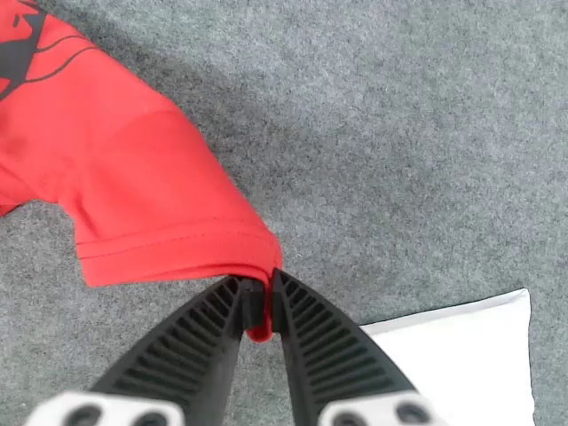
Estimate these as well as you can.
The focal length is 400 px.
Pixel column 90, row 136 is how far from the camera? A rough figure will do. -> around 18 centimetres
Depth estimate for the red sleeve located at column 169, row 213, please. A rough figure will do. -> around 16 centimetres
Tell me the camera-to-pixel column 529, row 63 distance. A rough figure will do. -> around 36 centimetres
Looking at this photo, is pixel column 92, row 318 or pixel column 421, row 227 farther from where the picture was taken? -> pixel column 421, row 227
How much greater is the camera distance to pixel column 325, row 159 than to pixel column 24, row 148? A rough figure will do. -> around 13 centimetres
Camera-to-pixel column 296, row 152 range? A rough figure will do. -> around 31 centimetres
